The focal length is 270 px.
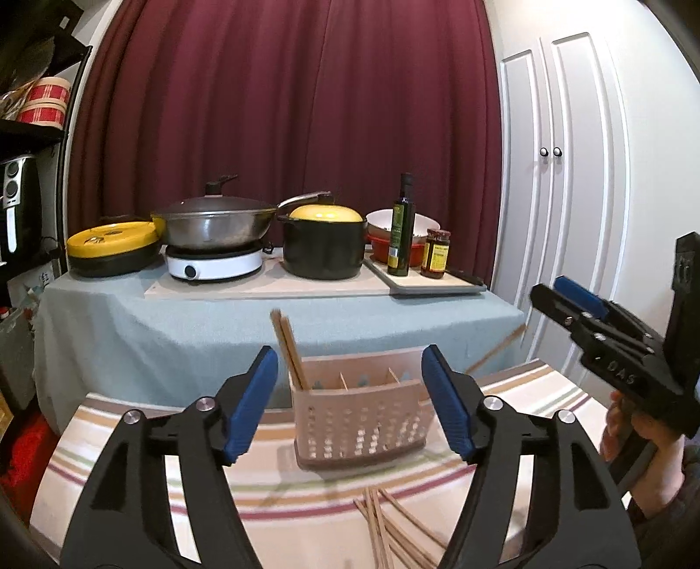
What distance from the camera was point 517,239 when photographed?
3.190ft

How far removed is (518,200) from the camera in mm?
947

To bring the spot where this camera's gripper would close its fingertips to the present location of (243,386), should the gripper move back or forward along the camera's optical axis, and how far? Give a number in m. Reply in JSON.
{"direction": "back", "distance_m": 0.035}

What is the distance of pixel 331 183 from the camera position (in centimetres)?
93.6

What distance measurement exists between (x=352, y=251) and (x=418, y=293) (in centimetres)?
19.1

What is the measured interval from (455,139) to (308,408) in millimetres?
1104

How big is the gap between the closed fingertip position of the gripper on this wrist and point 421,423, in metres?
0.249

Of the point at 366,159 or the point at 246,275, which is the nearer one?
the point at 246,275

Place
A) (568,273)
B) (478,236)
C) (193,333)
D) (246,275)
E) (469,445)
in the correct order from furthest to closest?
(478,236), (568,273), (246,275), (193,333), (469,445)

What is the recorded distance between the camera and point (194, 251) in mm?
507

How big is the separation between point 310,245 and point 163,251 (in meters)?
0.469

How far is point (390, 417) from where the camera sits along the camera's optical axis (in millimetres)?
282

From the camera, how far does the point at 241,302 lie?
52.4 centimetres

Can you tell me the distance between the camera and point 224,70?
0.690m

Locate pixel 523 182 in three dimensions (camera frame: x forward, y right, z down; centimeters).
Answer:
(90.1, 72.2, -42.1)

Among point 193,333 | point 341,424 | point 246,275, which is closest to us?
point 341,424

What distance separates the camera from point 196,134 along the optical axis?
75.7 centimetres

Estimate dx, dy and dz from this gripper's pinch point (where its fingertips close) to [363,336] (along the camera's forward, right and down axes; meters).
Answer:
(0.395, 0.025, 0.070)

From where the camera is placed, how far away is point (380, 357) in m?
0.325

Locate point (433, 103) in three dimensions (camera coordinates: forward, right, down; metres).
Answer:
(0.886, 0.337, -0.735)

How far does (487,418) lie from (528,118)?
1.245 meters

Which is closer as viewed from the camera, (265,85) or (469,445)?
(469,445)

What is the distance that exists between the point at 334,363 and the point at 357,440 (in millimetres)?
100

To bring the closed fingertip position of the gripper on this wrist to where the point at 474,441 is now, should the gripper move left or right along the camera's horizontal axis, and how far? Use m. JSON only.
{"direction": "right", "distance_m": 0.039}

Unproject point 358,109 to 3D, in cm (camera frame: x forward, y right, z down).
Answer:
(84.7, 3.0, -64.1)

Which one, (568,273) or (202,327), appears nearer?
(202,327)

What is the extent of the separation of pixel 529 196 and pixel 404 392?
1.028 m
